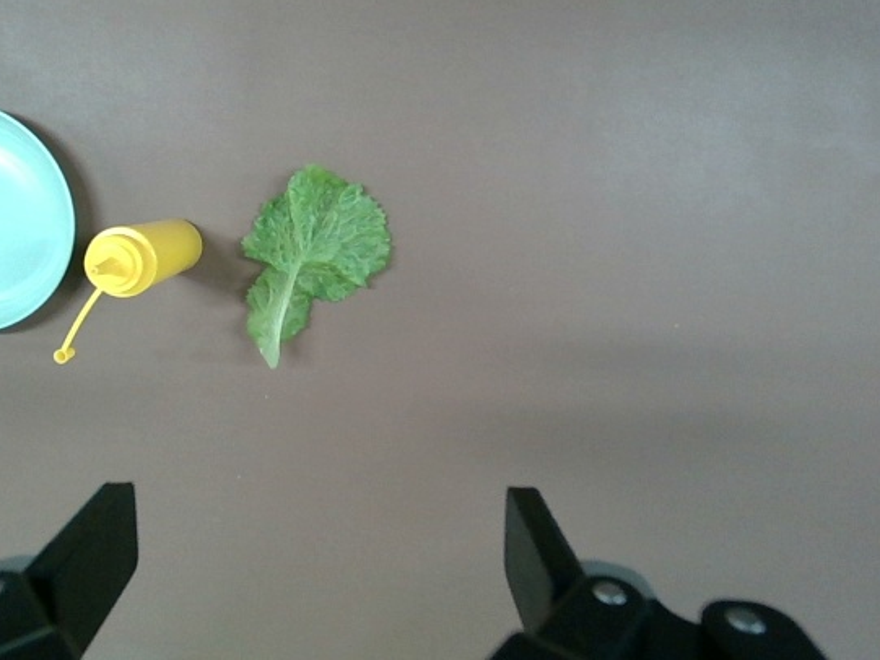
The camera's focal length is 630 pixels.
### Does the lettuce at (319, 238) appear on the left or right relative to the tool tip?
Left!

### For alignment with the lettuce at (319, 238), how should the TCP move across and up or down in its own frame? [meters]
It's 0.027 meters left and 0.045 meters up.

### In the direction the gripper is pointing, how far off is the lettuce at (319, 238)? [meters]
Still 0.384 meters.

